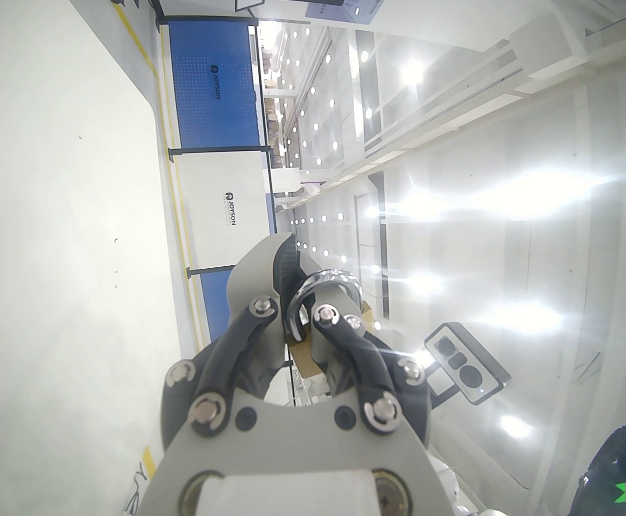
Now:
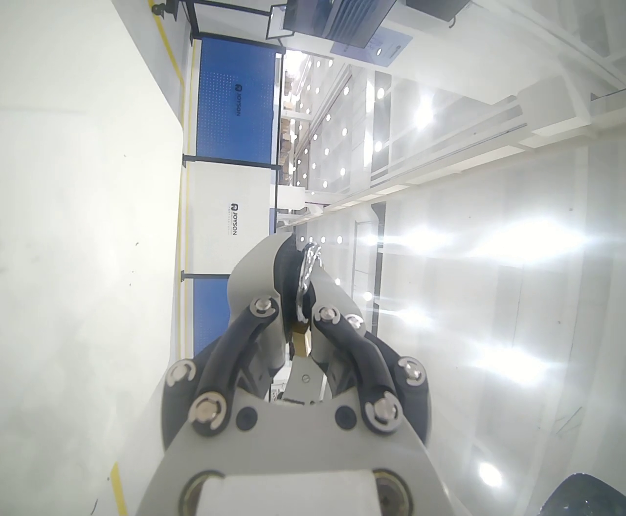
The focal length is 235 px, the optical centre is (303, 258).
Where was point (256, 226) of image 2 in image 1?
[254, 214]
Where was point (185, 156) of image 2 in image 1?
[170, 150]
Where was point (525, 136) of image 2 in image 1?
[521, 82]
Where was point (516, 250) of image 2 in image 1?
[522, 204]
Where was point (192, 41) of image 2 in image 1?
[159, 27]
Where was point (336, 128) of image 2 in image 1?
[322, 100]
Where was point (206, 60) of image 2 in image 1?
[176, 45]
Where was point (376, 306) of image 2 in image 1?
[385, 277]
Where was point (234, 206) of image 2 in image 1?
[228, 195]
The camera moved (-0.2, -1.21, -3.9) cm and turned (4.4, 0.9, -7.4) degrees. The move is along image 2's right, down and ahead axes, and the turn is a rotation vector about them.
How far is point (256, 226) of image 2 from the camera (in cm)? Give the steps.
In image 1: (254, 214)
Lens distortion: small
With the camera's turn undone = (254, 214) rotated by (-4.4, -0.9, 7.4) degrees = (256, 226)
Parallax in x = 256 - 256 = 0 px, too small to triangulate
Depth: about 300.1 cm
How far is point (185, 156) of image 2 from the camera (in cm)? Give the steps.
In image 1: (170, 150)
Lens distortion: small
With the camera's turn undone = (170, 150) rotated by (-4.4, -0.9, 7.4) degrees = (183, 155)
Parallax in x = 183 - 185 = -2 px, too small to triangulate
Depth: about 274.1 cm
